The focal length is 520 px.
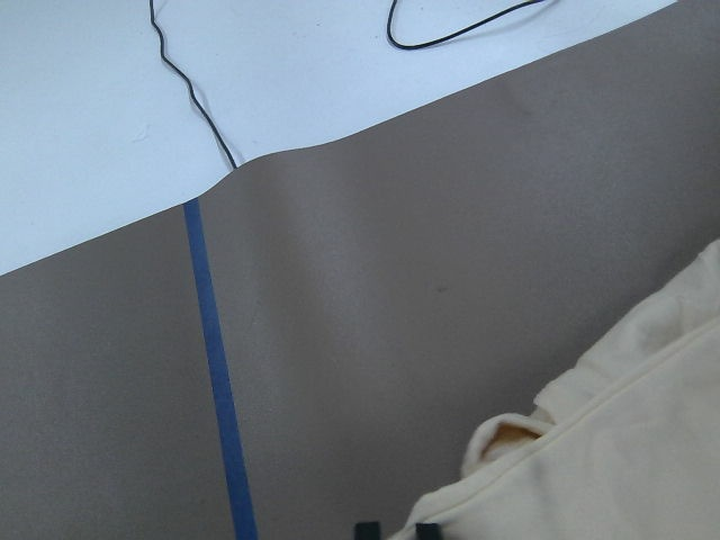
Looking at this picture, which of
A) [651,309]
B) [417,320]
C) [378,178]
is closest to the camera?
[651,309]

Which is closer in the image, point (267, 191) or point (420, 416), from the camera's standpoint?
point (420, 416)

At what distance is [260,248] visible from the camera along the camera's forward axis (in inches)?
11.87

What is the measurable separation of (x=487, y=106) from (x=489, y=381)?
0.168 meters

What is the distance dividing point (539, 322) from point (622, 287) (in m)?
0.043

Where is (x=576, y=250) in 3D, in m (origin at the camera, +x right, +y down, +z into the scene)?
(0.109, -0.012, 0.264)

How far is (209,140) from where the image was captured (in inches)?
18.23

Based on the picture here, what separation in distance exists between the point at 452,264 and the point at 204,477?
0.530ft

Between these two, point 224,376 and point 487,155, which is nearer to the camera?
point 224,376

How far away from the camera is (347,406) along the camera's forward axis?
9.91 inches

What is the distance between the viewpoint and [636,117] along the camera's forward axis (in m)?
0.292

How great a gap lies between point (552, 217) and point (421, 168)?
7.9 cm

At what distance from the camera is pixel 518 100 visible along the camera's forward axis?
313 mm

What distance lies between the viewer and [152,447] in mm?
261

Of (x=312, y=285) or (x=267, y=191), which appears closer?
(x=312, y=285)

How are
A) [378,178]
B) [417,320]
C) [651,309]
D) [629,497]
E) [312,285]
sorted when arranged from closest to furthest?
[629,497] < [651,309] < [417,320] < [312,285] < [378,178]

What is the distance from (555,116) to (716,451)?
19.2 centimetres

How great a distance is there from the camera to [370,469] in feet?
0.778

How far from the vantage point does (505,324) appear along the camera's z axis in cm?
25.5

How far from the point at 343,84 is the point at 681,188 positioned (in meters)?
0.258

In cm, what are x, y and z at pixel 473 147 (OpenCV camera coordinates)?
(6.5, -7.3, 30.4)

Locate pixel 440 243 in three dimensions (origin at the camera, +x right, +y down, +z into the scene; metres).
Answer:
(0.043, -0.016, 0.281)

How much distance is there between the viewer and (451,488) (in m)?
0.183
